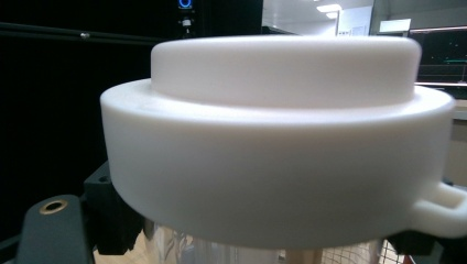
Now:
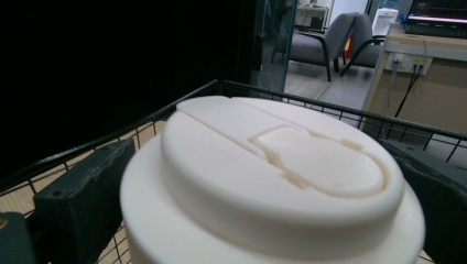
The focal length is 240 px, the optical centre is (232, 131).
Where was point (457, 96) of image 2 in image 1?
[459, 149]
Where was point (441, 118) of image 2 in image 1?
[449, 169]
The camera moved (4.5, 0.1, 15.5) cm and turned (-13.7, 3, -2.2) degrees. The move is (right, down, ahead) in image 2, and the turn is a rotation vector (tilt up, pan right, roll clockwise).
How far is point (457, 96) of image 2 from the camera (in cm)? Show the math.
Same point in image 1: (459, 149)
Lens distortion: small
With the camera's turn undone = (459, 149) rotated by (13.7, -3, 2.2) degrees = (438, 100)
Disparity in x = 438 - 457 = -19 px
Pixels from centre = 438 - 232 = 206 px
Depth = (focal length * move right - pixels from centre * move ahead) / disparity = (240 * 4.5 - 206 * 15.5) / (-19) = (1080 - 3193) / (-19) = -2113 / (-19) = 111.2 cm
